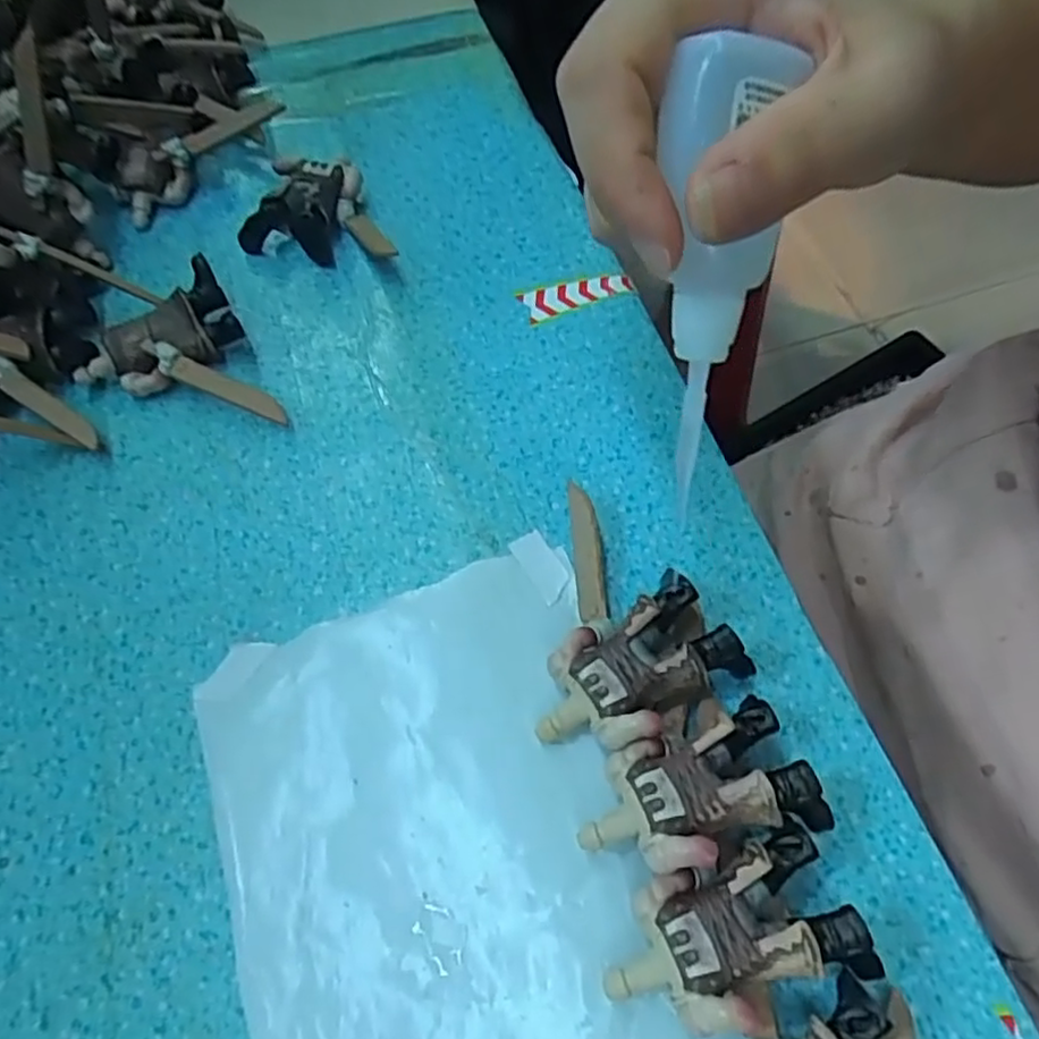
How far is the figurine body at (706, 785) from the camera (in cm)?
19.3
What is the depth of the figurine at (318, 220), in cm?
30.4
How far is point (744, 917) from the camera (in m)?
0.167
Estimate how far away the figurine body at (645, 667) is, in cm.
21.2
